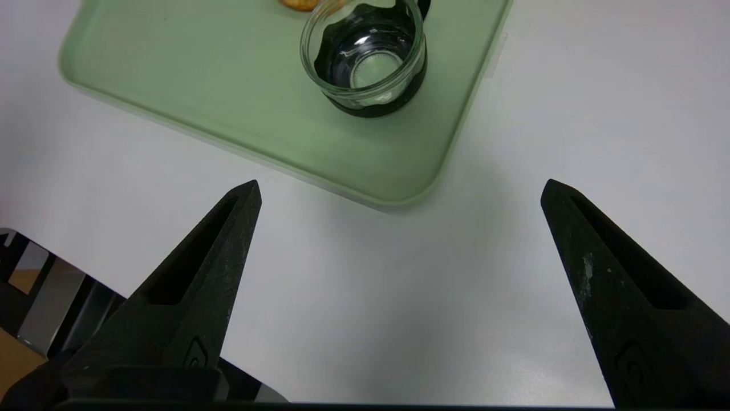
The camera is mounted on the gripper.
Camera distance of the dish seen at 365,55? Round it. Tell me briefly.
About 27 centimeters from the camera.

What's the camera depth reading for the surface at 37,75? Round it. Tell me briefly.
Approximately 37 centimeters.

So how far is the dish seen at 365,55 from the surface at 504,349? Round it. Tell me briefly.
Somewhere around 22 centimeters.

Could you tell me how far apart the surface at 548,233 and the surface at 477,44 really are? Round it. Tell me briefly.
Approximately 14 centimeters.

